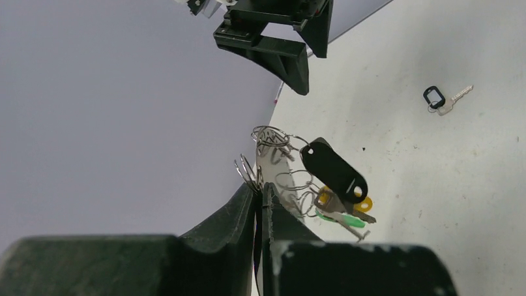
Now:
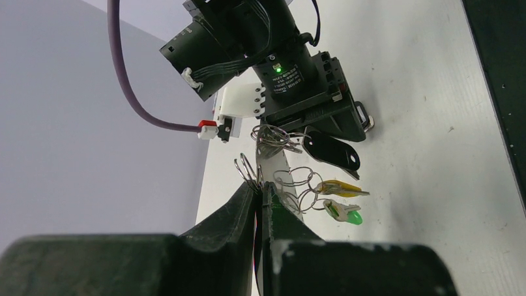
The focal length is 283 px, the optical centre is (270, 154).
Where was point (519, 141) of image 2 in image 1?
out of view
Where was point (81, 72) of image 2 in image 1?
[168, 43]
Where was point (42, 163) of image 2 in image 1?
[123, 120]
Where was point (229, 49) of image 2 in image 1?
moved
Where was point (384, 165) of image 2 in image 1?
[455, 195]
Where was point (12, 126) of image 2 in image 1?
[106, 82]
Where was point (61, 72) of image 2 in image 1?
[152, 41]
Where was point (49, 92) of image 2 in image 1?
[139, 57]
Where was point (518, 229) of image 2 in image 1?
out of view
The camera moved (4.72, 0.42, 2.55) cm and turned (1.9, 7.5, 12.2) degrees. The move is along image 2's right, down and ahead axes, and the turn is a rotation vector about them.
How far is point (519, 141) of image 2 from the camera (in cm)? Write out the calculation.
In image 1: out of view, so can't triangulate
Estimated depth ≈ 22.9 cm
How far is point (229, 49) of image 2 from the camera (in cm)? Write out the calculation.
In image 1: it moved, so can't triangulate
Estimated depth ≈ 22.8 cm
